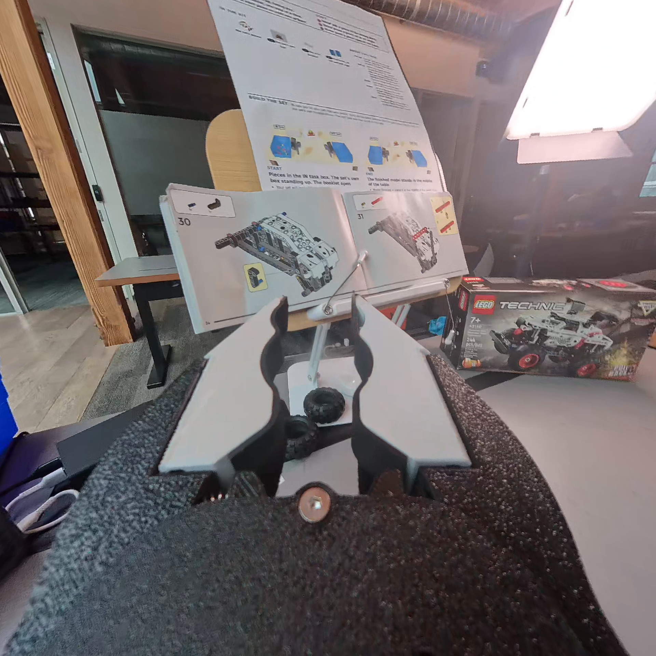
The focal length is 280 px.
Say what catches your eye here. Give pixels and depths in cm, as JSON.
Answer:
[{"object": "bright light panel", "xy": [586, 70], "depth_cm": 42.6}, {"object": "thick wooden post", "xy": [53, 170], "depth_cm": 165.1}, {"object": "dark glazed doorway", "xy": [149, 141], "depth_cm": 281.9}]

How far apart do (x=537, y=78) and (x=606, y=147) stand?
18.6cm

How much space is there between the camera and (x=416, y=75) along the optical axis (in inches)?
131.09

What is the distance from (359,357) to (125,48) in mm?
4035

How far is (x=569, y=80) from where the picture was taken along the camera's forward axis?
1.444 feet

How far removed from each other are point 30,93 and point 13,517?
2353 mm

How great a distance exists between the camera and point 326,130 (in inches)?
13.02

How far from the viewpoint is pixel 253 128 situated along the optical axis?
289 mm

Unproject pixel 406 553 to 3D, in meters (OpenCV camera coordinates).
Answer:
(0.013, 0.037, 0.046)

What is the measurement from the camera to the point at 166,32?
253.6 centimetres

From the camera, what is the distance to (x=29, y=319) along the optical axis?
2673 millimetres

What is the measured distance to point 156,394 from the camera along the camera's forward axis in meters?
1.548

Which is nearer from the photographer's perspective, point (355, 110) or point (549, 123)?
point (355, 110)

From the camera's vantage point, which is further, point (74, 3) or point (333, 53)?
point (74, 3)

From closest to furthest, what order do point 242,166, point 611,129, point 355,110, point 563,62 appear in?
1. point 242,166
2. point 355,110
3. point 563,62
4. point 611,129

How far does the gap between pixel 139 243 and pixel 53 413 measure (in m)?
2.307

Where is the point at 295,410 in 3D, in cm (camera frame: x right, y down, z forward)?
(-4.6, 11.6, 38.6)

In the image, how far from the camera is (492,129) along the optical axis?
12.363 ft
